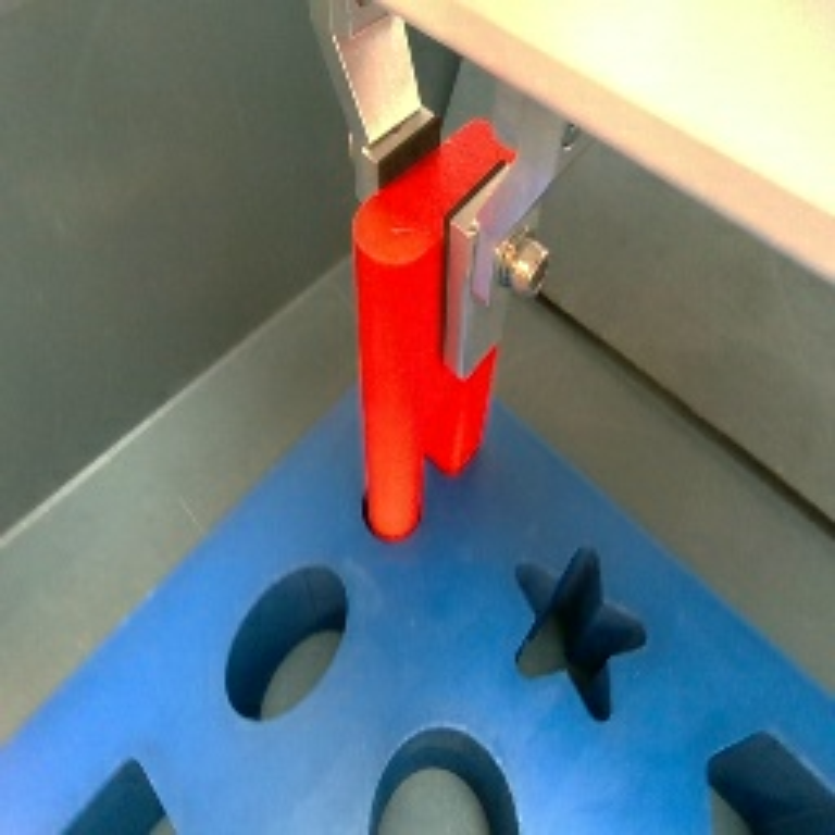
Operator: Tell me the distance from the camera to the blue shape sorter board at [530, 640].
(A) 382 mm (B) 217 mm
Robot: B
